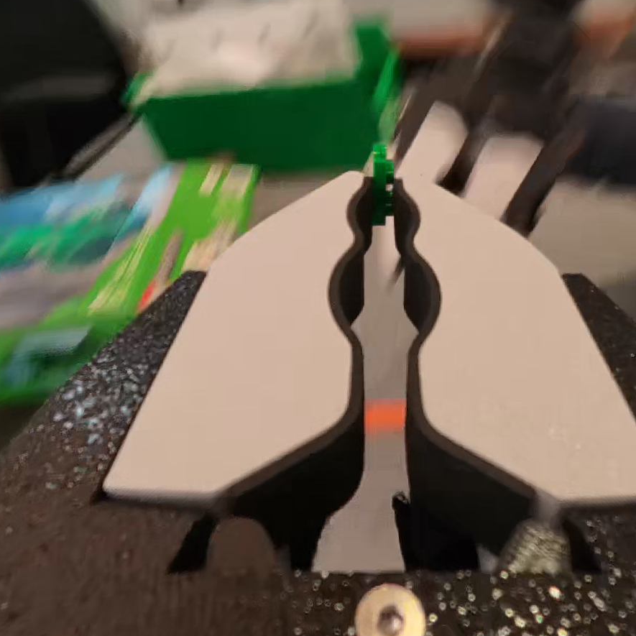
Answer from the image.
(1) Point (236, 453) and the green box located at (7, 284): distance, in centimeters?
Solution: Measured point to point, point (236, 453) and the green box located at (7, 284) are 48.1 centimetres apart.
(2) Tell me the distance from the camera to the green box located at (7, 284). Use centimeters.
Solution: Looking through the camera, the green box located at (7, 284) is about 49.1 centimetres away.
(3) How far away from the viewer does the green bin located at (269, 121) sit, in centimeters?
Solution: The camera sees the green bin located at (269, 121) at a depth of 64.1 centimetres.
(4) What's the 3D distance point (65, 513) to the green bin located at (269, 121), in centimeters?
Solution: The green bin located at (269, 121) lies at a distance from point (65, 513) of about 62.3 centimetres.
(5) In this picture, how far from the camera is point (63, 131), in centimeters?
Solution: From the look of it, point (63, 131) is 112.5 centimetres from the camera.
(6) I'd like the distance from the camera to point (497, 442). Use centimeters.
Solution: The distance from the camera to point (497, 442) is 7.1 centimetres.
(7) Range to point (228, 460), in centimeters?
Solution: The photo places point (228, 460) at a depth of 7.2 centimetres.
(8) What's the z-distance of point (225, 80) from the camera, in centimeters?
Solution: In this image, the depth of point (225, 80) is roughly 63.2 centimetres.
